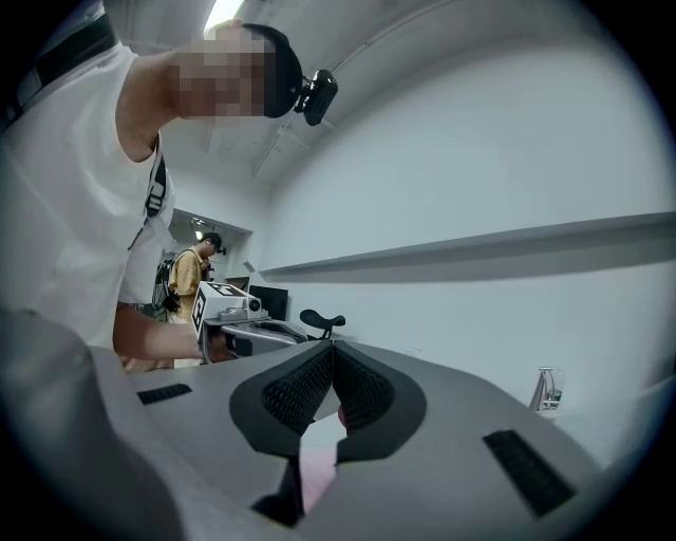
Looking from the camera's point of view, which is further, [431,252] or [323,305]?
[323,305]

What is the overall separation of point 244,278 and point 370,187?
3.316m

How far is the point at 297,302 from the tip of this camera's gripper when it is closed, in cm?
157.8

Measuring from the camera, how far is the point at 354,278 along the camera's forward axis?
3.604 feet

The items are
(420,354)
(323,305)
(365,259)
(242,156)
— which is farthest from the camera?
(242,156)

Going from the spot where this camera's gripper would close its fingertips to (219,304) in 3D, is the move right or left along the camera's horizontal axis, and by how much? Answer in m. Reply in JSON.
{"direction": "left", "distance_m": 0.143}

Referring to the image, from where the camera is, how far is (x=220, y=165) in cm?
200.5

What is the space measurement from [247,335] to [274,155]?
2.581m

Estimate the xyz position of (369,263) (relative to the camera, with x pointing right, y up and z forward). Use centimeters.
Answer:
(22.2, 2.4, 102.0)

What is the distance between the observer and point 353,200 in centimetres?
102.7

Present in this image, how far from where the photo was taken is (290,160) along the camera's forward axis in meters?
2.032

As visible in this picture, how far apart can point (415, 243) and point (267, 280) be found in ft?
7.277

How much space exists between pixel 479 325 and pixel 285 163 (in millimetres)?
2760

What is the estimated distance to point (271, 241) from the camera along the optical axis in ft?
6.889

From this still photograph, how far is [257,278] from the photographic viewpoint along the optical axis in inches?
95.52

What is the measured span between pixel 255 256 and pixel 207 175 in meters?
1.523

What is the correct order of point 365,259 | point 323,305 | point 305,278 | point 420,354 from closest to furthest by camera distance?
point 420,354 → point 365,259 → point 323,305 → point 305,278

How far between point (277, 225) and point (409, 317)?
75.85 inches

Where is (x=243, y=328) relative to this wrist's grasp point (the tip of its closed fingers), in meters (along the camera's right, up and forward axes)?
(-0.096, -0.016, 0.053)

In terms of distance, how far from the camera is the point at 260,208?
2481 mm

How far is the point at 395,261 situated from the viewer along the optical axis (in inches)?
34.74

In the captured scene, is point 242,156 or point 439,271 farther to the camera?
point 242,156

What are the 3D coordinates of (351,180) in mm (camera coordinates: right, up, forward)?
(120, 640, 1083)

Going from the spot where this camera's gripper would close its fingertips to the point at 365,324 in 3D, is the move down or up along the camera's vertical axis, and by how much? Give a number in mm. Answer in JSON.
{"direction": "down", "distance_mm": 309}

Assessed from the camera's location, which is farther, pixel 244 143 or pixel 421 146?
pixel 244 143

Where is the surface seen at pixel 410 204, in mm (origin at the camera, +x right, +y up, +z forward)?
(370, 309, 711)

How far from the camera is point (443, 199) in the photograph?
58.9 centimetres
